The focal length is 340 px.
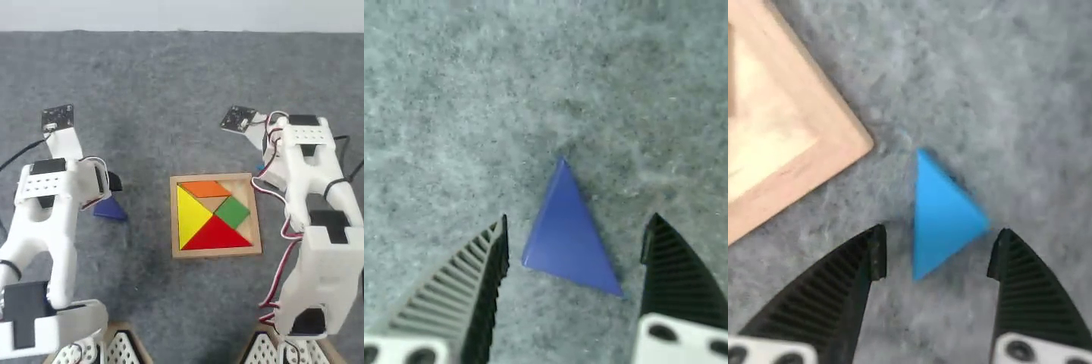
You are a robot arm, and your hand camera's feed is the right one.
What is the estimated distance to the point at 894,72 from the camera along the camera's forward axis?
0.335 feet

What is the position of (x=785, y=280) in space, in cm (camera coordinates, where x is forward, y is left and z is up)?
(13.0, 4.7, -3.7)

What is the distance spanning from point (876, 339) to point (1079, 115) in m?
0.116

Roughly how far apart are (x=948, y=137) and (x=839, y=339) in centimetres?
6.7

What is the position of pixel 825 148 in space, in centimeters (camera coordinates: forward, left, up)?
(10.1, 2.5, 1.0)

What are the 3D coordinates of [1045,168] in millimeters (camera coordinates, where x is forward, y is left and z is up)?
(118, -47, 5)

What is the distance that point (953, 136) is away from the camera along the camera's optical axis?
0.111 m

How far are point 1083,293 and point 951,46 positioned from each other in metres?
0.112

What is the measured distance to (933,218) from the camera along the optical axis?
0.376ft

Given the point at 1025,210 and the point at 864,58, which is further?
the point at 1025,210

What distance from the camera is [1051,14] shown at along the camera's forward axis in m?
0.099

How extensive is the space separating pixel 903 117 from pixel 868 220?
1.54 inches

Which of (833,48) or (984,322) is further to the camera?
(984,322)

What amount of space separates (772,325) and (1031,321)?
0.062 m

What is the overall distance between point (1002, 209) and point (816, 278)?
0.222ft

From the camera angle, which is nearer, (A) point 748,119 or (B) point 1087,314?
(A) point 748,119

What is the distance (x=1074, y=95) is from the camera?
0.355ft

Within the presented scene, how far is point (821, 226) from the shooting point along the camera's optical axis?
0.122m

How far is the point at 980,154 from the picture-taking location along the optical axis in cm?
11.4

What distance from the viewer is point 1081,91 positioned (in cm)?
10.8

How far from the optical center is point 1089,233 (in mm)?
130

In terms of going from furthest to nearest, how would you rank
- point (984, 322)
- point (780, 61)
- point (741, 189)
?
1. point (984, 322)
2. point (741, 189)
3. point (780, 61)

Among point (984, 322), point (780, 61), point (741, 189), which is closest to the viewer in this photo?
point (780, 61)
